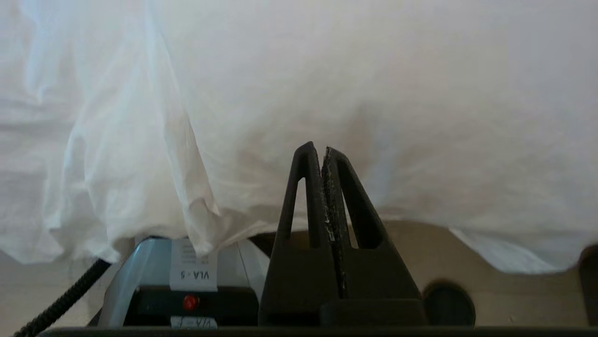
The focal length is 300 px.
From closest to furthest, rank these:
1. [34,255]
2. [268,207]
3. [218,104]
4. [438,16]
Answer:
[438,16] < [218,104] < [268,207] < [34,255]

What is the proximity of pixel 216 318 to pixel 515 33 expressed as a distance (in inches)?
24.09

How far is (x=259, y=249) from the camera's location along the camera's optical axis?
579mm

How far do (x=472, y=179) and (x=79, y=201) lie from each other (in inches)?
14.82

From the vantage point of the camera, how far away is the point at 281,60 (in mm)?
170

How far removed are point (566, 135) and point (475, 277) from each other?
1.961 ft

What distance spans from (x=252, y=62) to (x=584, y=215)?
231 millimetres

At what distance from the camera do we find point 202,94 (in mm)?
193

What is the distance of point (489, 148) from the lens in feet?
0.573

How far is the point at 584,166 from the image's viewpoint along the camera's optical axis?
0.175 metres

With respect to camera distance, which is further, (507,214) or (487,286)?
(487,286)

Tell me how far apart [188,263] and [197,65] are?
531mm

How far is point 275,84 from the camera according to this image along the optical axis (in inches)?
6.95

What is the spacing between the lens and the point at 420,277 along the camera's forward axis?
68.5 centimetres

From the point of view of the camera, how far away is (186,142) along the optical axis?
221 mm

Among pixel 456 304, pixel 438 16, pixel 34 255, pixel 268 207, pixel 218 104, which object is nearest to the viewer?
pixel 438 16

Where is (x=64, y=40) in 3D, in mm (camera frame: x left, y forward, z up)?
(223, 283, 122)

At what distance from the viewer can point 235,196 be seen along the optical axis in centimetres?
23.9

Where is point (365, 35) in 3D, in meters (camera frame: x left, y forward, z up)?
(-0.034, 0.157, 0.070)

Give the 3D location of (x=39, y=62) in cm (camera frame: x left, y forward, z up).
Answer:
(25.0, 28.7, 10.4)

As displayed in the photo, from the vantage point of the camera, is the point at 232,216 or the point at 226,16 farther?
the point at 232,216

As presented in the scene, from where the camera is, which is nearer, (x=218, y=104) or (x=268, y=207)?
(x=218, y=104)

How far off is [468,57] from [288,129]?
4.19 inches
